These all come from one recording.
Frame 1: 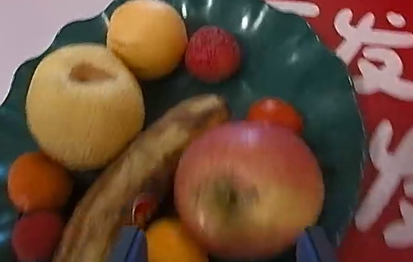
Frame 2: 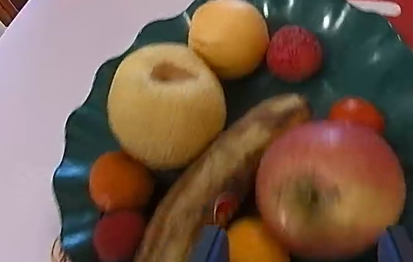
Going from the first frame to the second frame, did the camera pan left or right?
left
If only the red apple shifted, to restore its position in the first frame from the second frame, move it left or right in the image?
left
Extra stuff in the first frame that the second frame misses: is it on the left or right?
right
